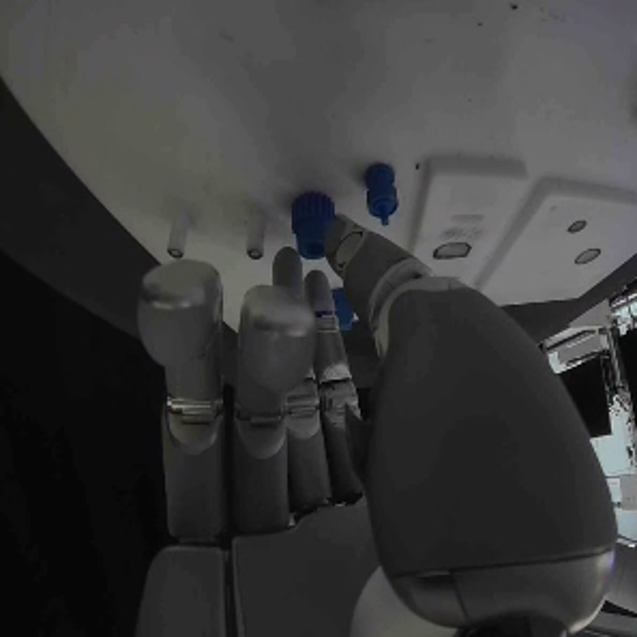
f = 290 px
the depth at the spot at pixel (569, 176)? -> 10.5cm
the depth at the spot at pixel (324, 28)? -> 7.1cm
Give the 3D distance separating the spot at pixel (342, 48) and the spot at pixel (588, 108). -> 10.3cm
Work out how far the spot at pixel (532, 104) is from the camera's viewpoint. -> 7.9cm
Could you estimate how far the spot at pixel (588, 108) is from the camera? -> 7.2cm
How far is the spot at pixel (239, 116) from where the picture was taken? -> 9.7cm
